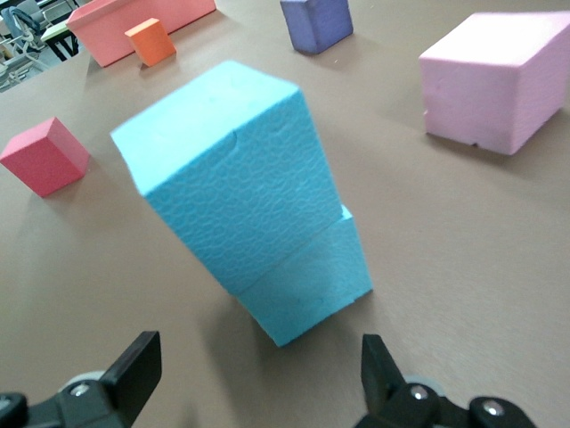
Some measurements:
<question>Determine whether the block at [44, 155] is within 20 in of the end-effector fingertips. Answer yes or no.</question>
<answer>yes</answer>
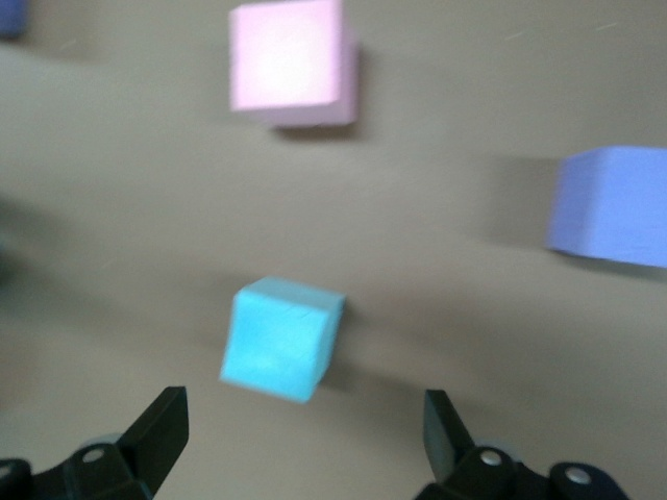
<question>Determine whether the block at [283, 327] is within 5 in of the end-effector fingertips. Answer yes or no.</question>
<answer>yes</answer>
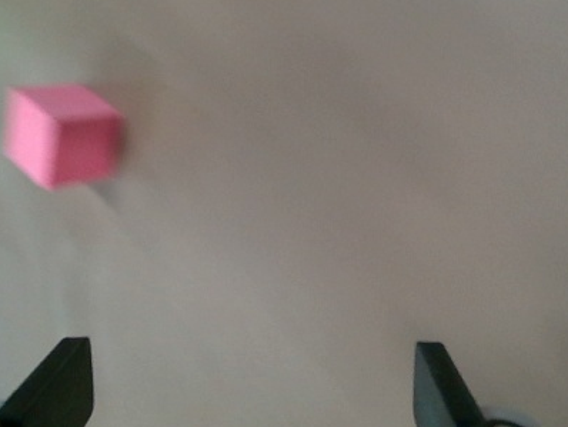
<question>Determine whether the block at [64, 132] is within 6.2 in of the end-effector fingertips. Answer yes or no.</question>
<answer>no</answer>
